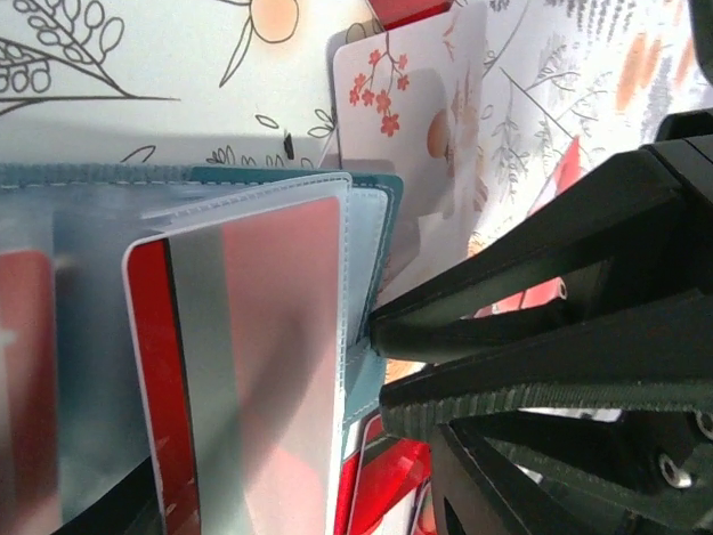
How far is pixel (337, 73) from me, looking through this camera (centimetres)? 9.8 centimetres.
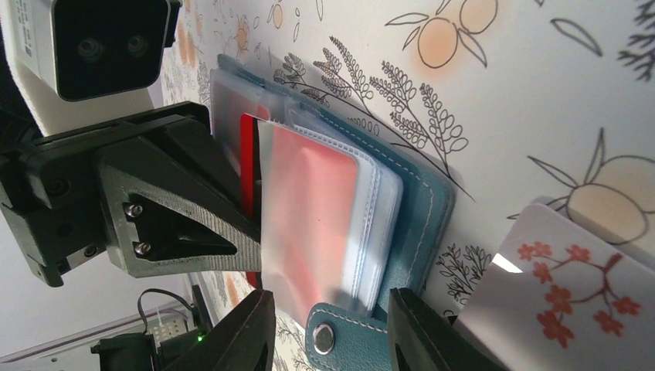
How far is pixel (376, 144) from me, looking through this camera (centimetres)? 9.7 centimetres.
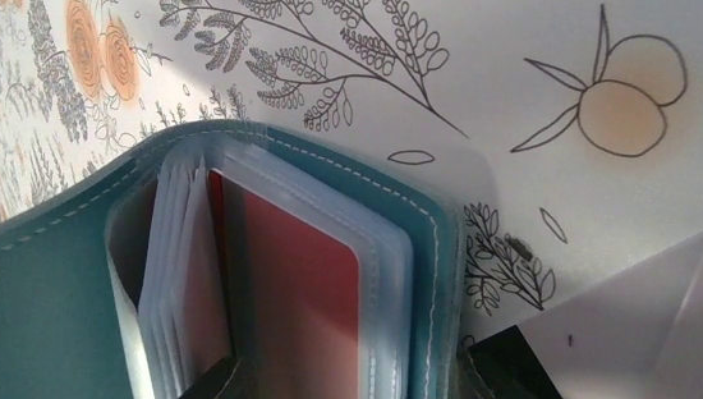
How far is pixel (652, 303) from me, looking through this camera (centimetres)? 7.0 centimetres.
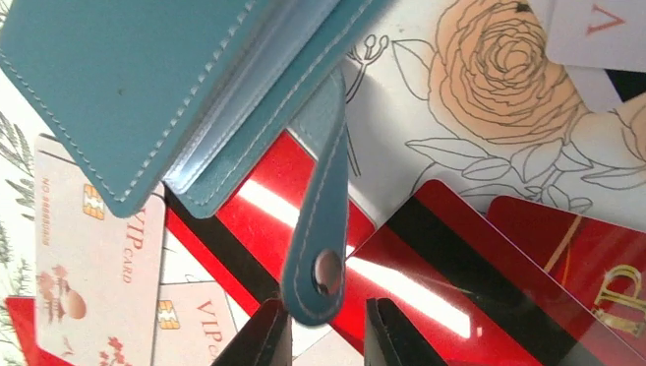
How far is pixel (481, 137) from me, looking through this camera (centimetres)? 10.0 centimetres.
